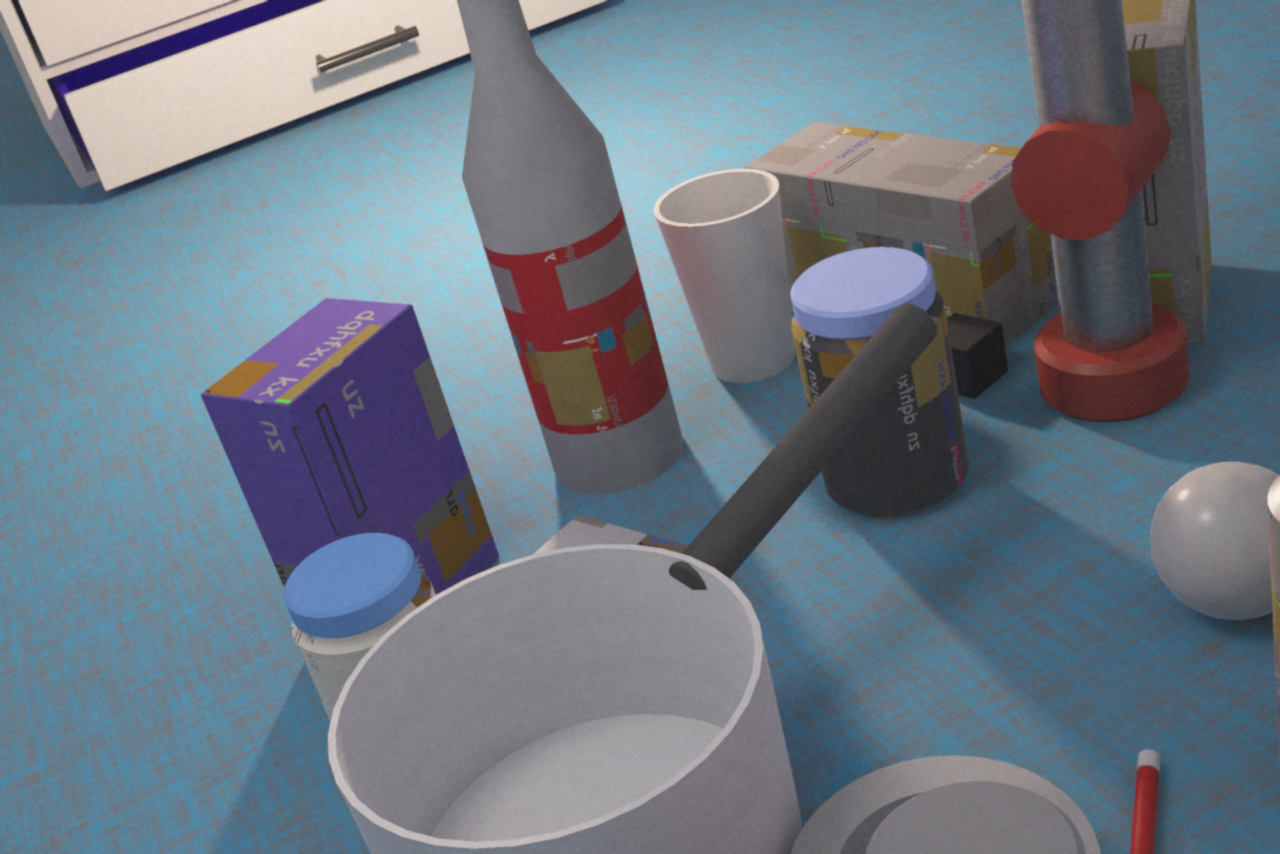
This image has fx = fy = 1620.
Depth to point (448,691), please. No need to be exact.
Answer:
0.69 m
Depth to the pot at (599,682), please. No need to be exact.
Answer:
0.72 m
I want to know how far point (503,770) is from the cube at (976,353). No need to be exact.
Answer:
0.35 m
